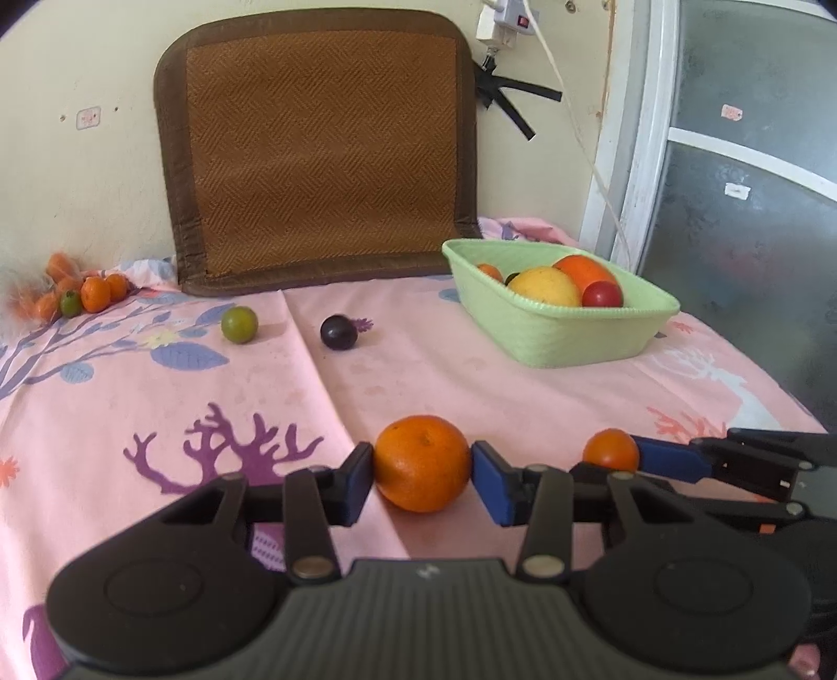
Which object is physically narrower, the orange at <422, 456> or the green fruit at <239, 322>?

the green fruit

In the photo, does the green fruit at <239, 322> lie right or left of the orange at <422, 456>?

left

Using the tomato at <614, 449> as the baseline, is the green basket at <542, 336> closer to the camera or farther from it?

farther

